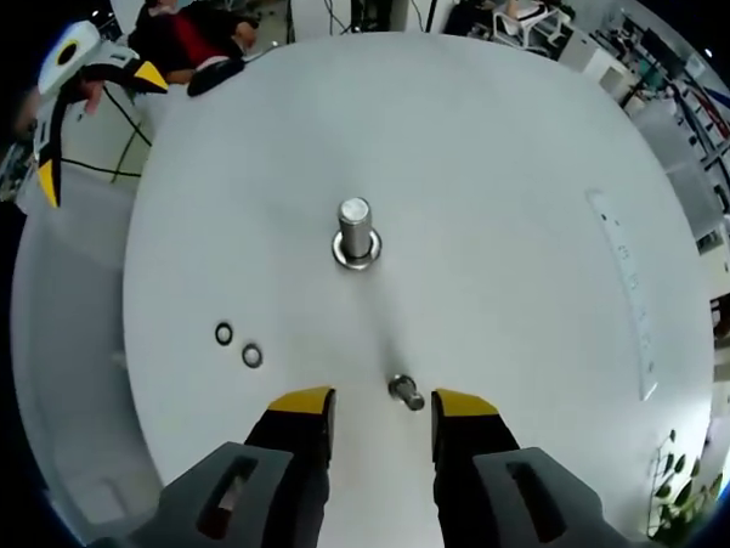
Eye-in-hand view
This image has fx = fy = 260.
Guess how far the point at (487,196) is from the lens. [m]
0.222m.
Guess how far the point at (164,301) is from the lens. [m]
0.191m.
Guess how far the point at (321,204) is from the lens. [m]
0.216m.
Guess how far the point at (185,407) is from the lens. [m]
0.163m.
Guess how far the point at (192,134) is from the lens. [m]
0.255m.
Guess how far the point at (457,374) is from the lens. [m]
0.176m.
